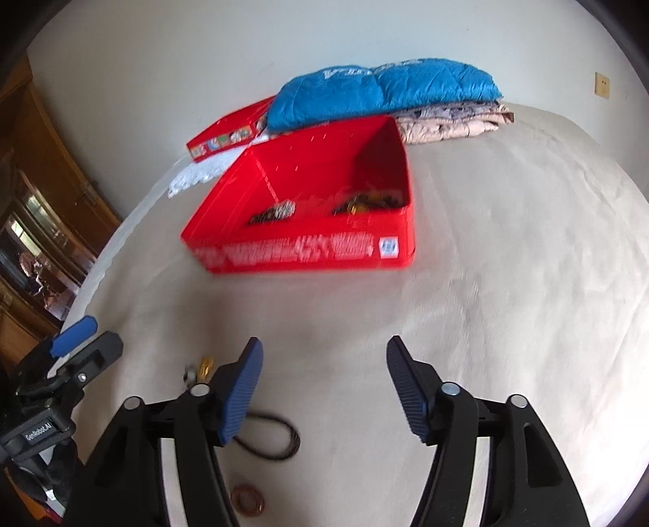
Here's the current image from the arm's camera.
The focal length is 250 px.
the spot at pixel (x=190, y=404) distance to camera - 0.063 metres
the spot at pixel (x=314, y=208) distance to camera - 0.317 metres
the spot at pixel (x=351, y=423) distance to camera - 0.156 metres
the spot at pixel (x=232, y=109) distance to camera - 0.663 metres
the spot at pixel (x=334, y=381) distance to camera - 0.179 metres
